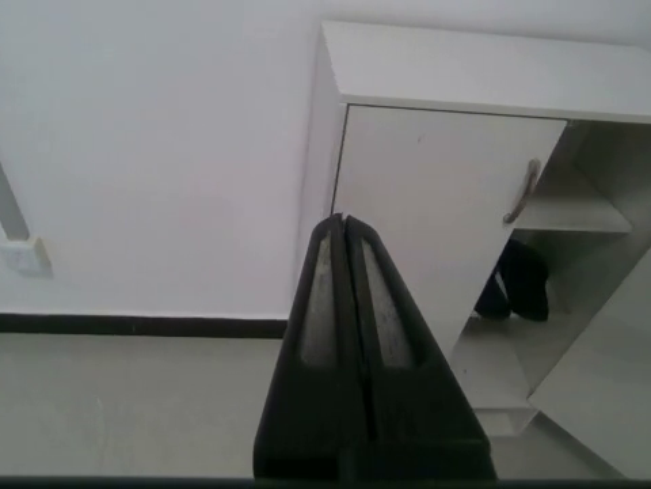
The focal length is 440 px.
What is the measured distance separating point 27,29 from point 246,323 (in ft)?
2.399

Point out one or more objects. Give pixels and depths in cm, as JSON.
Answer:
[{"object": "handle", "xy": [522, 190], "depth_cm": 54.8}, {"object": "cabinet", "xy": [486, 67], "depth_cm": 55.8}]

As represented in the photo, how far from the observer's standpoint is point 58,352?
1.039m

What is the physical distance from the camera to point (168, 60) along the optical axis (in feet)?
2.243

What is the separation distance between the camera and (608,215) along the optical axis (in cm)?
74.1

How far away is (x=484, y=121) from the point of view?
18.75 inches

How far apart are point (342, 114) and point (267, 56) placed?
1.041ft

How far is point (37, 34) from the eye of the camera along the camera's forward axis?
0.644m

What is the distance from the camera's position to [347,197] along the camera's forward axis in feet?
1.681

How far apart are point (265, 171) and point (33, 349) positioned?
0.741 m

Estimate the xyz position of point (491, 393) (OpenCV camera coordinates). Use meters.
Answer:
(0.358, 0.321, 0.964)

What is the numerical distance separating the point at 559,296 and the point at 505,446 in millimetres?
390

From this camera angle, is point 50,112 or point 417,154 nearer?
point 417,154

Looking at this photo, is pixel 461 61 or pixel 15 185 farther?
pixel 15 185

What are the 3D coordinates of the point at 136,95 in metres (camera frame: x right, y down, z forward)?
(-0.311, -0.244, 0.714)

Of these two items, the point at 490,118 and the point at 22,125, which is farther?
the point at 22,125

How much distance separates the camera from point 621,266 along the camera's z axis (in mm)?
737

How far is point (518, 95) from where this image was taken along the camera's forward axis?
495mm
